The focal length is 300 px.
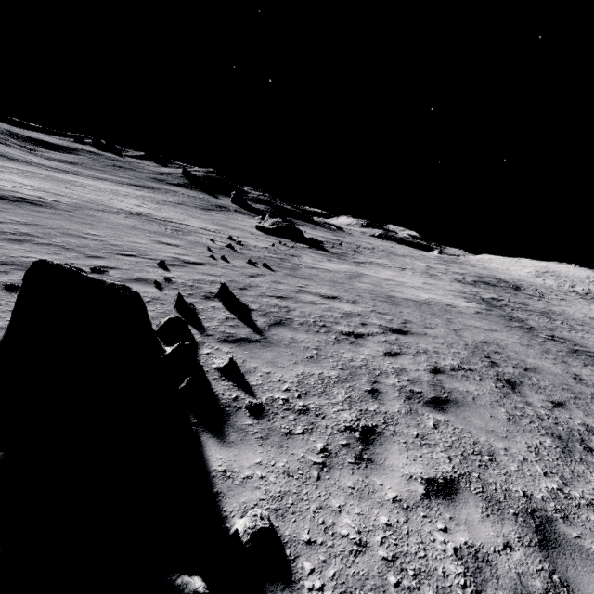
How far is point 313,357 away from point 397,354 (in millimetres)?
2735

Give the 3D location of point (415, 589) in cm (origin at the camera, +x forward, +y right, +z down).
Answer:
(250, 100, 246)

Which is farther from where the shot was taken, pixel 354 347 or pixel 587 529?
pixel 354 347

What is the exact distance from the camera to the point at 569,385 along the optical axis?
8.81 m

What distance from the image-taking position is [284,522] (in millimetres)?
2764

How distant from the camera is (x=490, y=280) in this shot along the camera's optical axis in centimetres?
4209

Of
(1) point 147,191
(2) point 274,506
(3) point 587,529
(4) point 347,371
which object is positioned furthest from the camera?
(1) point 147,191

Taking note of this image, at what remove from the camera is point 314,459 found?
3596 mm

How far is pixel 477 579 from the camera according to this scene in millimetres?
2715

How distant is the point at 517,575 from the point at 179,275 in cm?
957

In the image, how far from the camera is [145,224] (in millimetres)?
17375

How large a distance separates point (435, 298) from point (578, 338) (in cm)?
773

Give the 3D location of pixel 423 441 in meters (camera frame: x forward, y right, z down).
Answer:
(4.52, 1.93, 2.20)

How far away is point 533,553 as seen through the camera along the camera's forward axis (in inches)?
123

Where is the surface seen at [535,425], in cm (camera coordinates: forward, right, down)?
(595, 477, 257)

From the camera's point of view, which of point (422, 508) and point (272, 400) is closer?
point (422, 508)

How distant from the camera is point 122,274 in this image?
8.28 meters

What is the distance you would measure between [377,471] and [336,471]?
1.82 feet

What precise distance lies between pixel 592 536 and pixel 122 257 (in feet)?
39.2

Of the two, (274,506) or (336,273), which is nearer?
(274,506)

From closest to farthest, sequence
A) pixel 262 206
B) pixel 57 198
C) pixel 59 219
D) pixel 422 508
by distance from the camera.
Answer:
1. pixel 422 508
2. pixel 59 219
3. pixel 57 198
4. pixel 262 206

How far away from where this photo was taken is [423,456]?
418 cm

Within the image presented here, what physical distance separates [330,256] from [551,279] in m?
55.4
